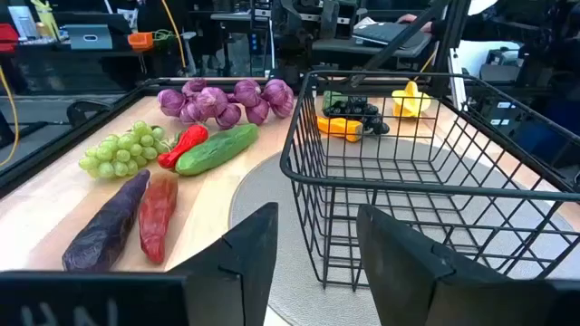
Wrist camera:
Prompt: So in this shot, is the red pepper at 194,136 right or left of the dark purple eggplant at 95,247?
Response: Right

Prompt: Advancing 66cm: do the gripper fingertips stop short of the basket at 446,172? Reply YES or NO.
Response: NO

Prompt: In the frame, is the dark purple eggplant at 95,247 to the right or to the left of the basket at 446,172?
Response: Left

Prompt: If the gripper travels 20cm the way it's pointing, do its fingertips stop short of the point level with the red pepper at 194,136? Reply YES or NO.
Response: YES

Prompt: How does the basket at 446,172 compare with the dark purple eggplant at 95,247 in distance from the camera? Answer closer or farther.
Response: Farther

Prompt: Down or up: in the picture, where is the dark purple eggplant at 95,247 compared with the basket at 446,172?
Response: Down

